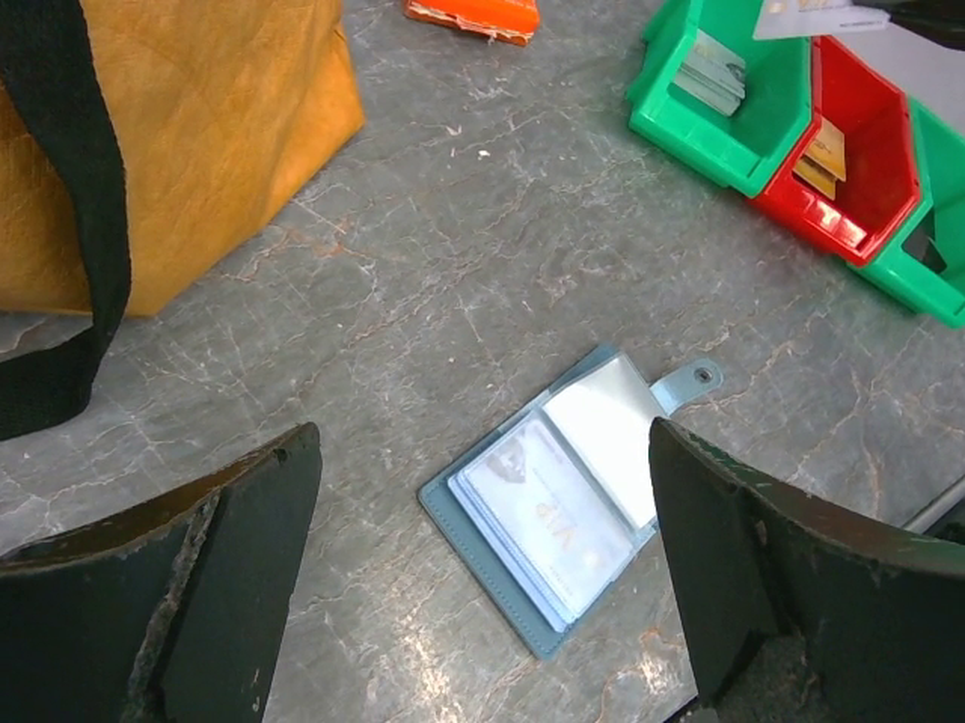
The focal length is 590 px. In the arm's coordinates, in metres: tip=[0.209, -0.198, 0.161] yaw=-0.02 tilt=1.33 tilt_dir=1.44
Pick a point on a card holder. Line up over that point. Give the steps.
Card holder: at (698, 377)
Going straight down, the gripper lands at: (353, 532)
Error right in the picture ≈ 0.201 m
Error up in the picture ≈ 0.102 m
Picture right, in the arm's axes = (cos(yaw), sin(yaw)) = (cos(-0.02), sin(-0.02)) = (1.000, -0.020)
Picture up, in the arm's axes = (-sin(yaw), cos(yaw)) = (0.020, 1.000)
Move = error right × picture right + error up × picture up = 0.201 × (1.000, -0.020) + 0.102 × (0.020, 1.000) = (0.203, 0.098) m
New position = tip + move = (0.209, -0.198) + (0.203, 0.098) = (0.412, -0.100) m
Distance to move = √(0.203² + 0.098²) = 0.225 m
Lined up already (within 0.02 m)? 0.225 ≥ 0.02, so no
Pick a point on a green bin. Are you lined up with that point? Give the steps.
Green bin: at (739, 151)
Going straight down, the gripper lands at: (353, 532)
Error right in the picture ≈ 0.257 m
Error up in the picture ≈ 0.291 m
Picture right, in the arm's axes = (cos(yaw), sin(yaw)) = (cos(-0.02), sin(-0.02)) = (1.000, -0.020)
Picture up, in the arm's axes = (-sin(yaw), cos(yaw)) = (0.020, 1.000)
Move = error right × picture right + error up × picture up = 0.257 × (1.000, -0.020) + 0.291 × (0.020, 1.000) = (0.263, 0.286) m
New position = tip + move = (0.209, -0.198) + (0.263, 0.286) = (0.472, 0.088) m
Distance to move = √(0.263² + 0.286²) = 0.389 m
Lined up (within 0.02 m)? 0.389 ≥ 0.02, so no
